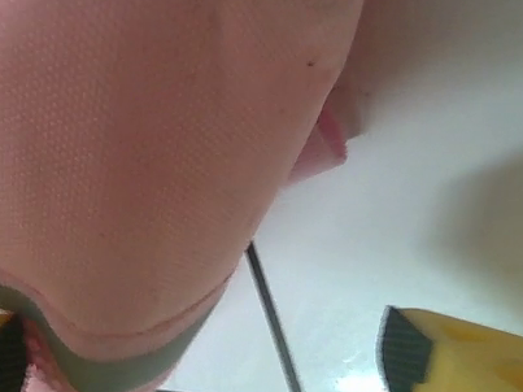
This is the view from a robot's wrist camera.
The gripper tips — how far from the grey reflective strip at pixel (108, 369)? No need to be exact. 2 centimetres
